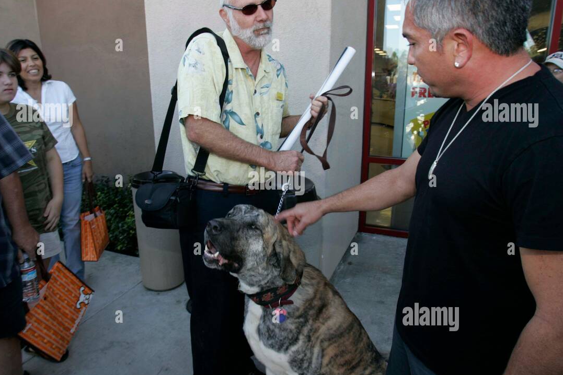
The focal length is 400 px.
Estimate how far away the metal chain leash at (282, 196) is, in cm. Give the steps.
Edge pixels: (286, 182), (279, 214)
Actual size ~ 19.7 cm
Size in pixels = sqrt((286 - 279)**2 + (214 - 182)**2) = 33 px
Depth = focal length * actual size / size in pixels = 400 * 19.7 / 33 = 238.8 cm
